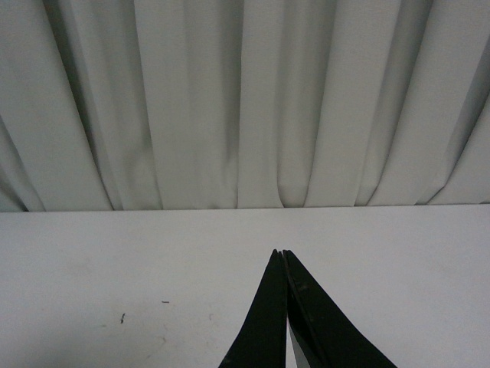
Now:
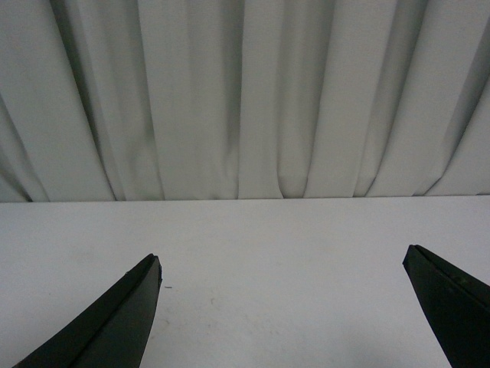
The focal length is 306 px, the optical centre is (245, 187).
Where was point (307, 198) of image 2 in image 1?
[308, 208]
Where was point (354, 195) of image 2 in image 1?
[355, 204]
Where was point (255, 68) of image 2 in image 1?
[254, 77]
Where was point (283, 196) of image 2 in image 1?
[283, 205]
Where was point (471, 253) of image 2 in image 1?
[476, 265]
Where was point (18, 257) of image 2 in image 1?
[11, 270]
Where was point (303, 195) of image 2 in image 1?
[304, 205]
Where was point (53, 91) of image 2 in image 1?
[48, 100]
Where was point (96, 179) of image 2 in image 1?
[92, 188]
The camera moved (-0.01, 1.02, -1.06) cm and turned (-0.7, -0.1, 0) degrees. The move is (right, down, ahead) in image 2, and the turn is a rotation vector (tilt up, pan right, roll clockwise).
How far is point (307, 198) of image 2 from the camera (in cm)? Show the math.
Same point in image 1: (308, 208)
Lens distortion: small
With the camera's turn undone = (308, 208) rotated by (0.7, 0.1, 0) degrees = (309, 204)
Parallax in y = 204 − 198 = 6 px, too small to triangulate
Depth ≈ 59.8 cm
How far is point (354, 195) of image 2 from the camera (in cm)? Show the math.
Same point in image 1: (355, 204)
Lens distortion: small
With the camera's turn undone = (355, 204) rotated by (0.7, 0.1, 0) degrees = (356, 200)
Parallax in y = 200 − 195 = 5 px, too small to triangulate
Depth ≈ 59.3 cm
